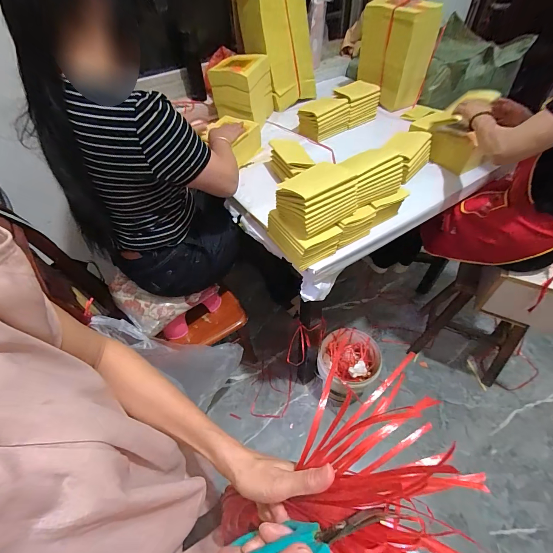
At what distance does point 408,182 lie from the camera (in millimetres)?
930

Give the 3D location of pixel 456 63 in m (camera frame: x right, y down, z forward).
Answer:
(0.689, -0.808, 1.209)

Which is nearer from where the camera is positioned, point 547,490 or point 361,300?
point 547,490

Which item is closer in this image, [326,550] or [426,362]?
[326,550]

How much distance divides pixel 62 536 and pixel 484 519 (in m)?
1.400

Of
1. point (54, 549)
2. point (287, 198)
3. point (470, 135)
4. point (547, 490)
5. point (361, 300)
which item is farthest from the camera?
point (361, 300)

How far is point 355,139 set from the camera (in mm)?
1199

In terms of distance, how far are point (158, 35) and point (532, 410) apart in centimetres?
210.7

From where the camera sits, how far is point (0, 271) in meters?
0.199

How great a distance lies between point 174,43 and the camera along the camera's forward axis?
1.220 meters

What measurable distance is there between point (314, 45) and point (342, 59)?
155mm

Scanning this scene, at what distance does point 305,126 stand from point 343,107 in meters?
0.142

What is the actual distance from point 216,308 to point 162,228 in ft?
1.414

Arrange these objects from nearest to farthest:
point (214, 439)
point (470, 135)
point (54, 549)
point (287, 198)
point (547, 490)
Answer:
1. point (54, 549)
2. point (214, 439)
3. point (287, 198)
4. point (470, 135)
5. point (547, 490)

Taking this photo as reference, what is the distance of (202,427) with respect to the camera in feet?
1.062

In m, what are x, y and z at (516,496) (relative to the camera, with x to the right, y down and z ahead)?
(0.890, 0.821, 1.064)

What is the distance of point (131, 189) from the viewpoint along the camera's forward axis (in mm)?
682

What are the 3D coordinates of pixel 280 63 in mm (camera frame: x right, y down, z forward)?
(14, -798, 1193)

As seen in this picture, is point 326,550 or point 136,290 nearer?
point 326,550

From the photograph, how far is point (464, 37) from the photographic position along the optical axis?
1428 millimetres

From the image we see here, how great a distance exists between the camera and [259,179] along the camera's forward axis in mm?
1025

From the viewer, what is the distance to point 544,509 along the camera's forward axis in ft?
3.393

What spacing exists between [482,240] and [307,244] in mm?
587
